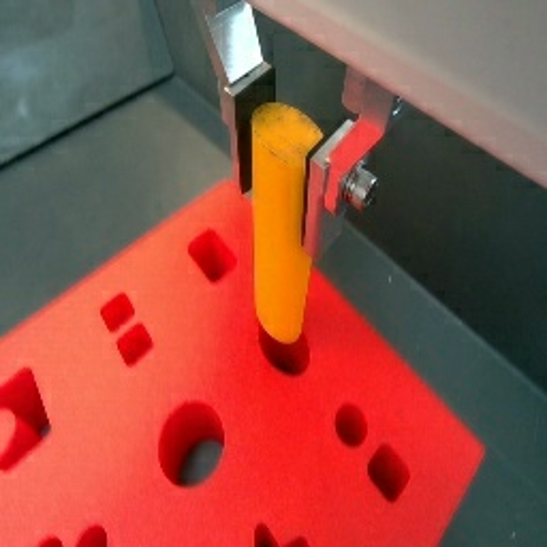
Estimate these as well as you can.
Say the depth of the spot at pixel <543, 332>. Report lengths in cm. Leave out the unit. 23.3
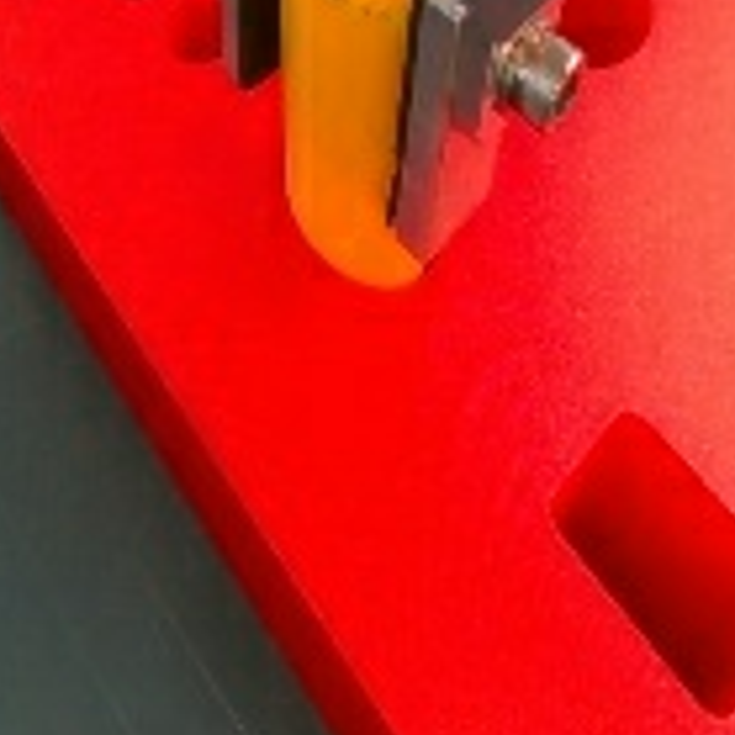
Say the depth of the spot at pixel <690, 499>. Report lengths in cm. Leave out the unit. 15.8
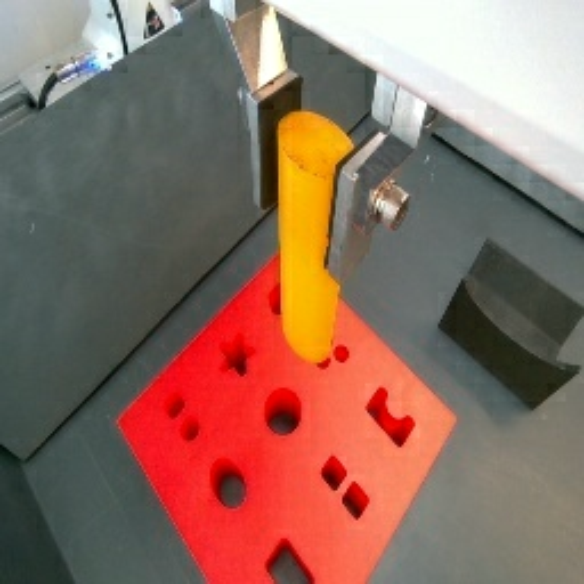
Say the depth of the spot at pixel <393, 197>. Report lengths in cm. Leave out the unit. 11.6
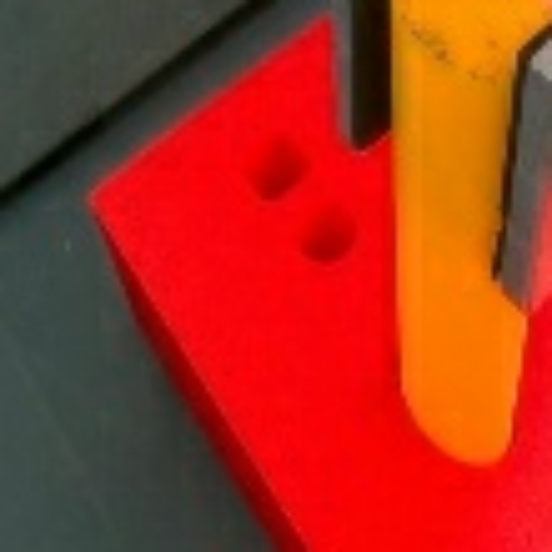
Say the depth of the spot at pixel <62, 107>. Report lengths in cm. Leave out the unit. 32.0
